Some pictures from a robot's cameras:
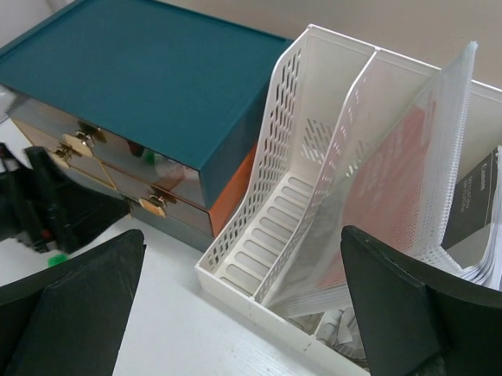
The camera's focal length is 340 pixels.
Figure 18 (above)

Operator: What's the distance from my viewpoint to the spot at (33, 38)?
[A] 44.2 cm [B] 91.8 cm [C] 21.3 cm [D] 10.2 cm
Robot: [A] 44.2 cm
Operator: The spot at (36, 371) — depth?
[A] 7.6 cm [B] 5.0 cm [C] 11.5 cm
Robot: [A] 7.6 cm
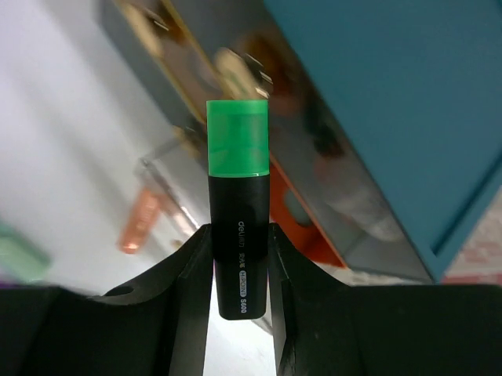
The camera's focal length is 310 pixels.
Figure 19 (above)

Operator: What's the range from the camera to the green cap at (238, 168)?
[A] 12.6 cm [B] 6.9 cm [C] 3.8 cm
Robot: [A] 12.6 cm
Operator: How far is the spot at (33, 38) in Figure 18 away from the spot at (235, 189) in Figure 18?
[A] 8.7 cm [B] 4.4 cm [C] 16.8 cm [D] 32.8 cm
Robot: [D] 32.8 cm
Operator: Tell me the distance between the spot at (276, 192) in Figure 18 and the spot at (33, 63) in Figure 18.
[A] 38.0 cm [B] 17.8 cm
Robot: [A] 38.0 cm
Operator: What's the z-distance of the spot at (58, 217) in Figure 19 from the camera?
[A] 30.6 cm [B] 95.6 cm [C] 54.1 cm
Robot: [A] 30.6 cm
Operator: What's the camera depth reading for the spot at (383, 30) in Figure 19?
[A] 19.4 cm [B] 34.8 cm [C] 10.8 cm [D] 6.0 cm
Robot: [A] 19.4 cm
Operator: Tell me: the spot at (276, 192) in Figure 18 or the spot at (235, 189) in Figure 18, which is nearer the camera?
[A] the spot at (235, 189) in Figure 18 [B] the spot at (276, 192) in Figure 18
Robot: [A] the spot at (235, 189) in Figure 18
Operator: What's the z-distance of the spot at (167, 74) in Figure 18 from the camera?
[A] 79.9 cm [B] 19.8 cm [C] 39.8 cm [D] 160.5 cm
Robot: [C] 39.8 cm
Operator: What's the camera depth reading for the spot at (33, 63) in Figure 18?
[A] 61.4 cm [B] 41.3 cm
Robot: [B] 41.3 cm
